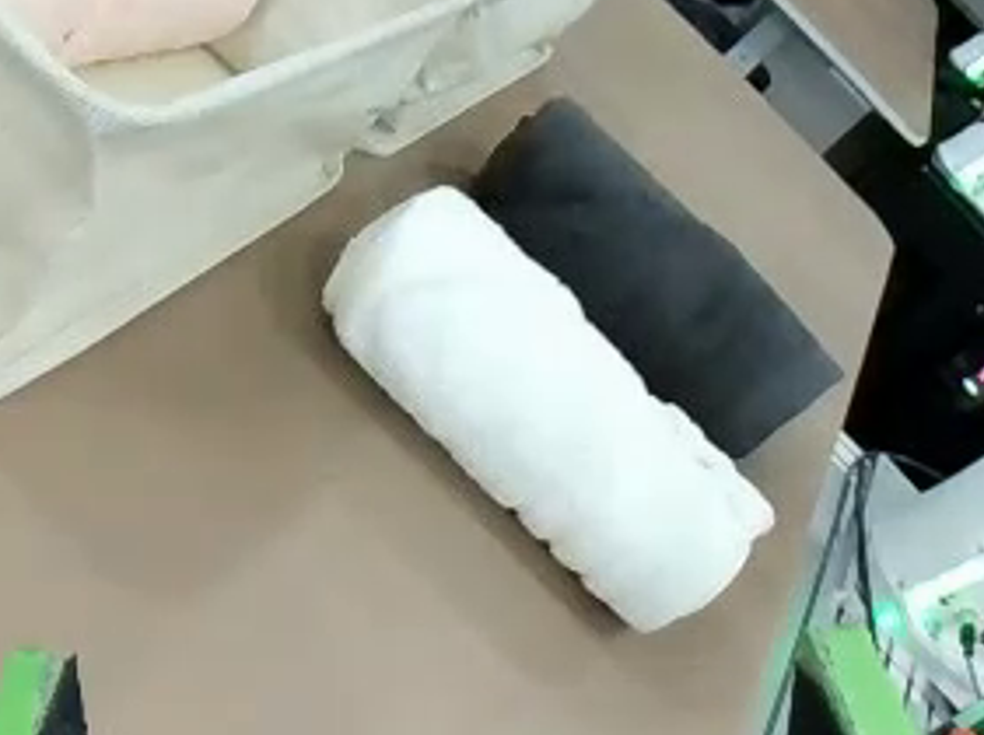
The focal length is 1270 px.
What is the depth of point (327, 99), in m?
0.477
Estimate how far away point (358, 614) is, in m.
0.462
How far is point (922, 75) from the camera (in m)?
2.158
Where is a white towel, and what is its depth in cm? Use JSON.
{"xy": [467, 334], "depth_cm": 50.5}
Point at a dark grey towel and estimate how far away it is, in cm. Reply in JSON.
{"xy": [677, 299], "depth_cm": 64.1}
